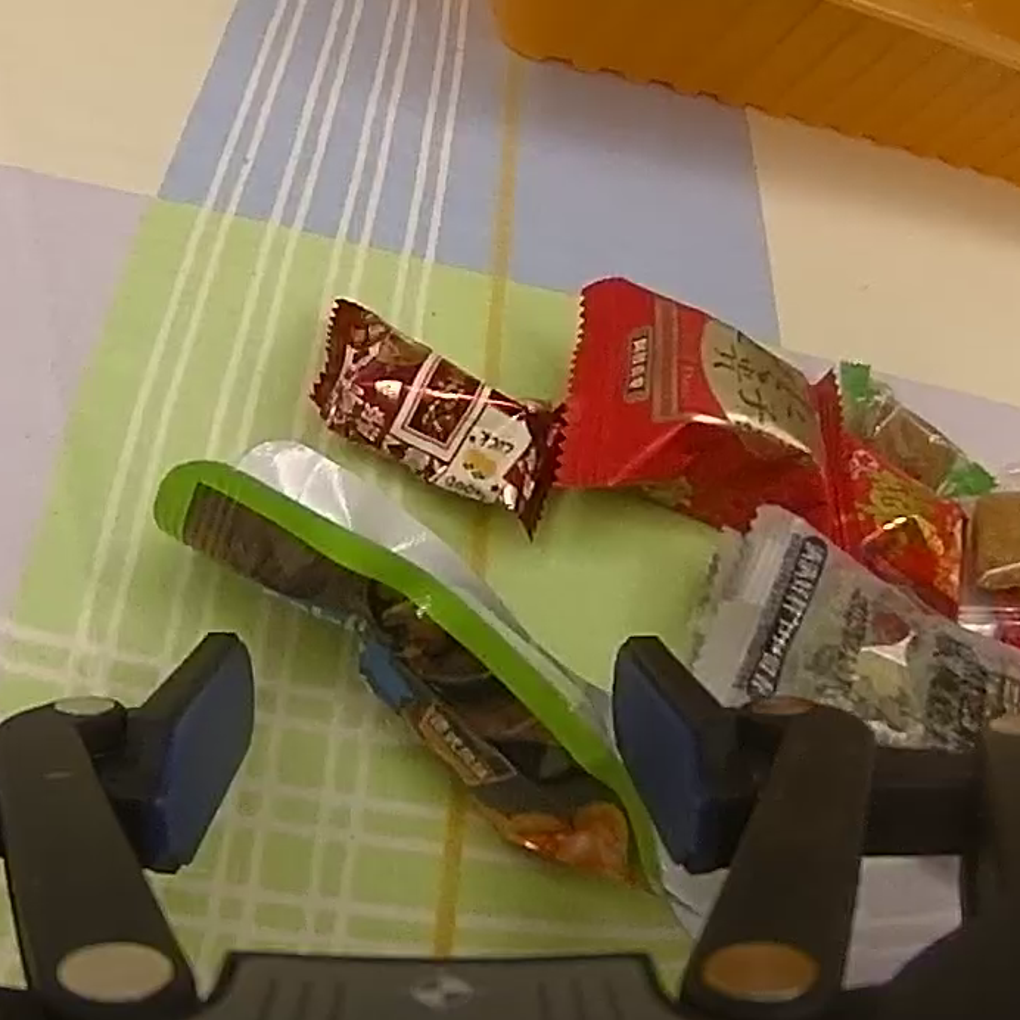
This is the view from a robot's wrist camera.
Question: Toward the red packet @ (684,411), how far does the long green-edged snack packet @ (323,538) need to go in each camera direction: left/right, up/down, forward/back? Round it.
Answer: 2 inches to the right; 1 inch up; 2 inches forward.

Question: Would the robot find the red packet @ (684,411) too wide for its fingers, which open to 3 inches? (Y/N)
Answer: N.

